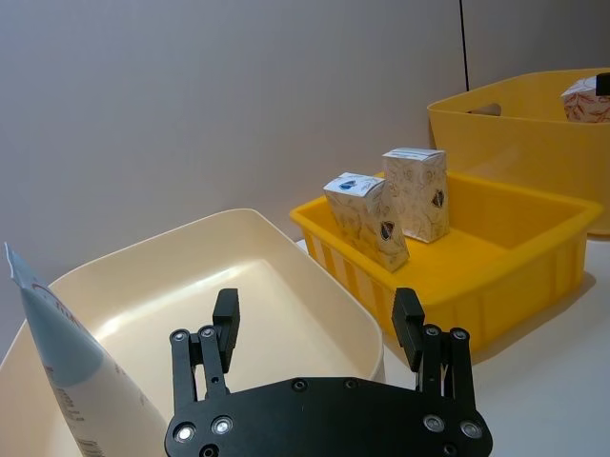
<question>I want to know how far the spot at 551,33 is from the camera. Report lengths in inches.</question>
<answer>23.6 inches.</answer>
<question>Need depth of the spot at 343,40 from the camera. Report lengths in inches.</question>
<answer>18.6 inches.</answer>
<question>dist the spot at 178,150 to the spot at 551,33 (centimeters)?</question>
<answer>61.3 centimeters.</answer>
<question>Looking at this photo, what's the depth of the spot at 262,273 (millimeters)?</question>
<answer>460 millimeters.</answer>
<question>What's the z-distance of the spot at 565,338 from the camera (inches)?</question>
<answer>10.7 inches.</answer>
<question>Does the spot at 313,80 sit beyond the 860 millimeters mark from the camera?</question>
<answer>No.</answer>
